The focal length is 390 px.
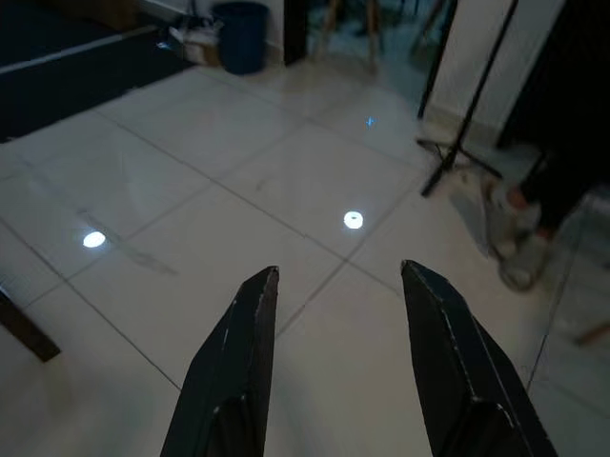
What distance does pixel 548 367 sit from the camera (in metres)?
0.989

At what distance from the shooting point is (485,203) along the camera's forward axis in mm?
1237

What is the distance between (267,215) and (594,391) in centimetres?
99.8

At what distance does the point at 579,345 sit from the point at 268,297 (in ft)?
4.047

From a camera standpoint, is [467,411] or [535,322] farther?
[535,322]

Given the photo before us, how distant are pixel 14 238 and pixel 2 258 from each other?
72 mm

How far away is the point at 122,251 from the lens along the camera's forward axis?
113.3 cm

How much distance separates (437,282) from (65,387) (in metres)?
1.074

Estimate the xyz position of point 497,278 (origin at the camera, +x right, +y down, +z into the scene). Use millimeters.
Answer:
(568, 152, 1161)

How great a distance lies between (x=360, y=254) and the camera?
116.9 cm

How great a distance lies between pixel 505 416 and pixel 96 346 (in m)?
1.102

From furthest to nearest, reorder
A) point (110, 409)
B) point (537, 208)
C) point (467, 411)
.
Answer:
point (537, 208)
point (110, 409)
point (467, 411)

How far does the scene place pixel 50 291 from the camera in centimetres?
103.7

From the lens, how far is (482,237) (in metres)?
1.261

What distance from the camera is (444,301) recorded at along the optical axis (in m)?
0.084

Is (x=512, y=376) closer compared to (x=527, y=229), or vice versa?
(x=512, y=376)

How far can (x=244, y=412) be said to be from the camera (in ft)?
0.219

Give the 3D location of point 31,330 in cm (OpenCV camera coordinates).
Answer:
(-60.6, 22.5, 84.6)

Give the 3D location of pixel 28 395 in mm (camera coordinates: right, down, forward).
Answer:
(-642, 384, 886)

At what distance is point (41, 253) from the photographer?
111.1 cm

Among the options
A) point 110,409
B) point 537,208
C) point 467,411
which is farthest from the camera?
point 537,208

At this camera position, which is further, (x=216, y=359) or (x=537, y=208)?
(x=537, y=208)

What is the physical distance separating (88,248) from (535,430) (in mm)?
1270
